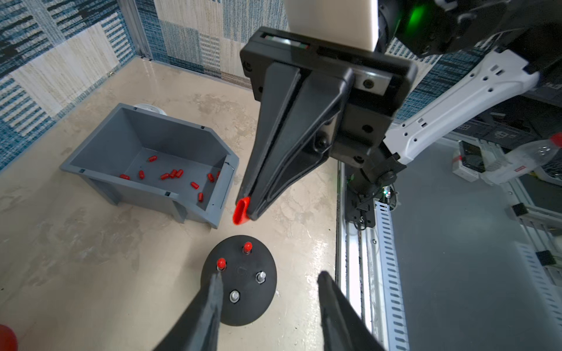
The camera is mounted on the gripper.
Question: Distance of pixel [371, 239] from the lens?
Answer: 44.1 cm.

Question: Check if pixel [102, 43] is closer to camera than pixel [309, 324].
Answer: No.

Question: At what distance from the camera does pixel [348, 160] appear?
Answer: 15.0 cm.

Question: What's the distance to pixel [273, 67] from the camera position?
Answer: 11.7 cm.

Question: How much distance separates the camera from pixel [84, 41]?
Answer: 51.5 cm.

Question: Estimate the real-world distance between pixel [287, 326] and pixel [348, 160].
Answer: 32.0 cm.

